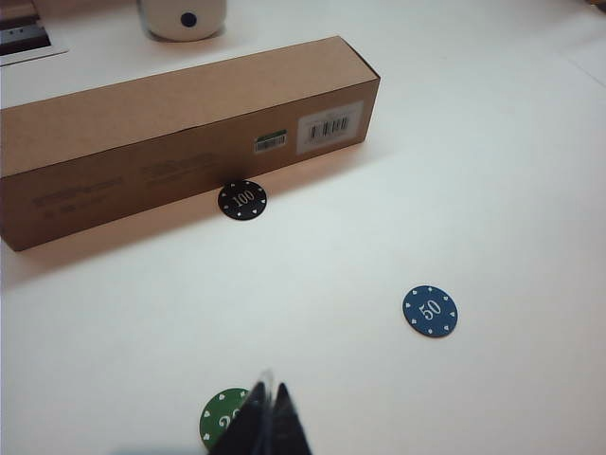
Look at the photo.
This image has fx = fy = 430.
How wide must the gripper open to fit around the blue chip at pixel (430, 310)?
[A] 62 mm [B] 38 mm
[B]
how far is it the box at pixel (93, 156) to the blue chip at pixel (430, 310)
[A] 151 mm [B] 408 mm [C] 670 mm [D] 248 mm
[D]
